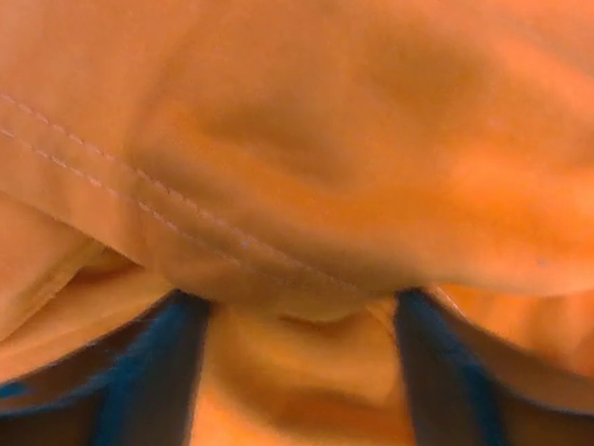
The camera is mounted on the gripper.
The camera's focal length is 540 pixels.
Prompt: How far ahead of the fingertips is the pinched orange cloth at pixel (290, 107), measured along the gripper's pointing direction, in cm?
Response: 2.2 cm

